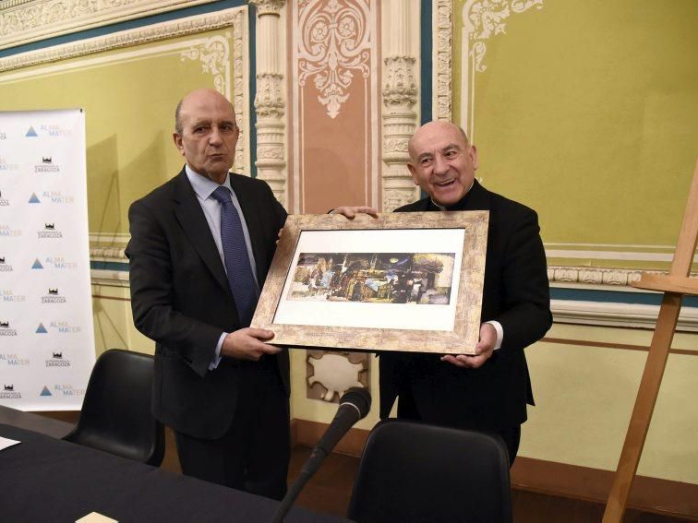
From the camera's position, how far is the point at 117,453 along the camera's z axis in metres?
2.17

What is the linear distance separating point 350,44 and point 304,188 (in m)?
0.87

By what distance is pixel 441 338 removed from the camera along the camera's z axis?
4.68 feet

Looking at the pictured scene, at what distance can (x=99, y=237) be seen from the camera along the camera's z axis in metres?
4.39

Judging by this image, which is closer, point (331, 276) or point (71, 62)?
point (331, 276)

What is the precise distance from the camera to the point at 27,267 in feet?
12.4

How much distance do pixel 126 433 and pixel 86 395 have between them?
0.25 m

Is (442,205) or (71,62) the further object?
(71,62)

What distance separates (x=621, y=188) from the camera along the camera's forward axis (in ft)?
8.83

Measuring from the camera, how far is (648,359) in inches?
78.5

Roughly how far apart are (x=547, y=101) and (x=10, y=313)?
141 inches

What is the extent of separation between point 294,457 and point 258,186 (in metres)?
2.01

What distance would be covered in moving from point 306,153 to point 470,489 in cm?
242

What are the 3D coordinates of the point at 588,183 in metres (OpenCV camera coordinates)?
(1.17, -0.38, 2.75)

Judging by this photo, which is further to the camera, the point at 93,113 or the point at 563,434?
the point at 93,113

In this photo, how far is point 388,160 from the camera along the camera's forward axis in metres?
3.15

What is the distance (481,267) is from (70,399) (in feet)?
11.1

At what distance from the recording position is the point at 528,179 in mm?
2874

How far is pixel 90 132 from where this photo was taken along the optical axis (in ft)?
14.3

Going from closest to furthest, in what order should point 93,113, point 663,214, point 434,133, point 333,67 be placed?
point 434,133
point 663,214
point 333,67
point 93,113

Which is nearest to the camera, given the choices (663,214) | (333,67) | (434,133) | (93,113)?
(434,133)

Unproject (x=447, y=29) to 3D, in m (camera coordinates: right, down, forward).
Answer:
(0.52, -1.22, 2.98)

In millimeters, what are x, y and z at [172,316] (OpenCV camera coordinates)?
(-495, 155, 1594)
